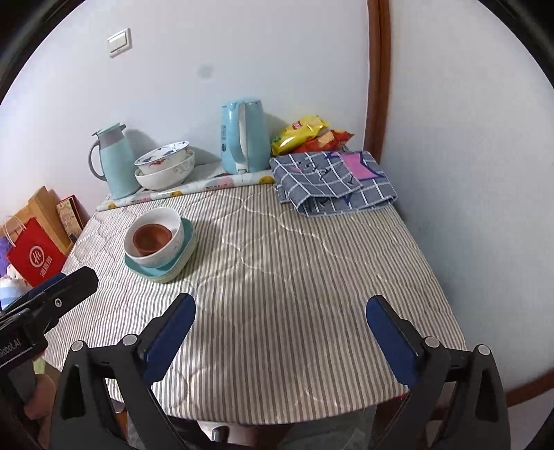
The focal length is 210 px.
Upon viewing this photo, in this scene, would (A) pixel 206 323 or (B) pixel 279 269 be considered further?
(B) pixel 279 269

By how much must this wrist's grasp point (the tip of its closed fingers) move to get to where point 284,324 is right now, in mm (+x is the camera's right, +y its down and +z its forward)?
(4, 88, 156)

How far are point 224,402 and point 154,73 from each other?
81.5 centimetres

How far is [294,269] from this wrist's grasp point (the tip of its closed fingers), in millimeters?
226

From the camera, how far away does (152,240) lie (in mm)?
334

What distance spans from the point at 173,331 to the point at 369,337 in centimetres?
26.8

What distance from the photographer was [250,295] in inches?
12.58

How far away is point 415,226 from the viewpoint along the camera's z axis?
1.772ft

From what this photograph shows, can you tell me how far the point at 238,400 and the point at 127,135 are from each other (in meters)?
0.807

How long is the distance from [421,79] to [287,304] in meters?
0.610

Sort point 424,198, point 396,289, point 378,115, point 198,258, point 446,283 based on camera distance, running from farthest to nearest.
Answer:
point 378,115, point 424,198, point 446,283, point 198,258, point 396,289

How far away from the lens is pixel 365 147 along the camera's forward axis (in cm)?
69.2

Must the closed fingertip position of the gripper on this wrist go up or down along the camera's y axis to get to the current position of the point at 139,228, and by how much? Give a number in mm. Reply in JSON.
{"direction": "up", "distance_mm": 51}

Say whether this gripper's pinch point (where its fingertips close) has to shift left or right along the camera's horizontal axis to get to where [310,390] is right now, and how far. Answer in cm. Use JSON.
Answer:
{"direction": "right", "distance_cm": 3.6}

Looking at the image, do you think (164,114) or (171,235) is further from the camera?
(164,114)

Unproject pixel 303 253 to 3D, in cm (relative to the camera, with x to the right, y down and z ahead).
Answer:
(4.0, 3.0, 37.7)

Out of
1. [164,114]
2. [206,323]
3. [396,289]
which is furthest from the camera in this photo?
[164,114]

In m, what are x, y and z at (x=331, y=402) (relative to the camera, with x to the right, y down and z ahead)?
(0.064, 0.210, 0.203)

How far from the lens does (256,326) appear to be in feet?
0.930

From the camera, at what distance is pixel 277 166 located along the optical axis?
48.1 cm

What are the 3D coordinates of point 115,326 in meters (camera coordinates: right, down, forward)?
(-0.295, 0.161, 0.268)

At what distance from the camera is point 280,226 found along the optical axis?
16.79 inches

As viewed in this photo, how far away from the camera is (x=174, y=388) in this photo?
0.212 metres

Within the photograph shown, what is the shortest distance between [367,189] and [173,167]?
1.592 ft

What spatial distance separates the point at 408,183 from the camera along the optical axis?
54.2cm

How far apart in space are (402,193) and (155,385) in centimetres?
75.8
